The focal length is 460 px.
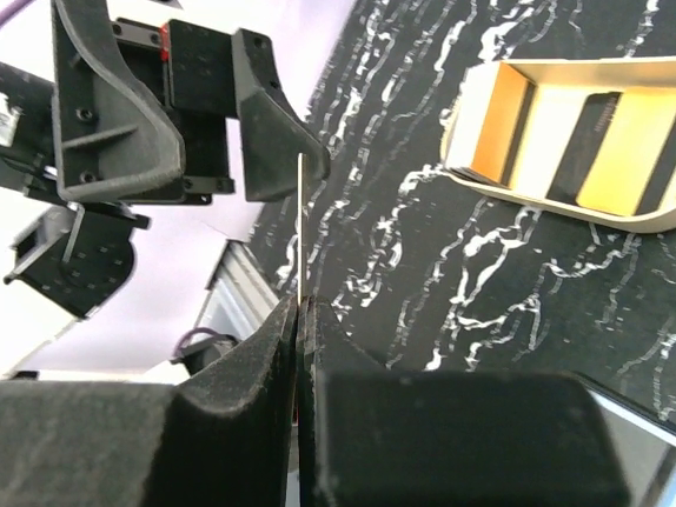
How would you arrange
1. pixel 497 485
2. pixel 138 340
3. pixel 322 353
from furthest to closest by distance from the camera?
pixel 138 340
pixel 322 353
pixel 497 485

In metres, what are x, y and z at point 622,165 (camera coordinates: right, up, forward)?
(0.188, 0.058, 0.308)

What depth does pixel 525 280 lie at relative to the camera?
0.361m

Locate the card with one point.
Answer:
[304, 225]

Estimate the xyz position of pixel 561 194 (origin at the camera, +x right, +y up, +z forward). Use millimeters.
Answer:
(164, 43, 343)

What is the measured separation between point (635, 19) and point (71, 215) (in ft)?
1.376

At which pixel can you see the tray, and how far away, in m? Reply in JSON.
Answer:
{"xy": [478, 141], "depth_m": 0.352}

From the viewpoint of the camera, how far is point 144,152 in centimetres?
18.0

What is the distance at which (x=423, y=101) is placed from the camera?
48.2 cm

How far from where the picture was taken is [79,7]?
200 mm

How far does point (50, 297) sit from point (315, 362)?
27.2cm

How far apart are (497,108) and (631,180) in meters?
0.108

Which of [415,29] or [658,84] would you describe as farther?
[415,29]

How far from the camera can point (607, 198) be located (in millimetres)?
310

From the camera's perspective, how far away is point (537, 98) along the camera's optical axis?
374 mm

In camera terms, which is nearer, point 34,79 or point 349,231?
point 34,79

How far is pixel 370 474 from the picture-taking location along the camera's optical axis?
3.3 centimetres

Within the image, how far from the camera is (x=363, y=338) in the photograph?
18.88 inches

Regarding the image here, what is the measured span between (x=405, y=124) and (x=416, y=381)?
48.9 centimetres
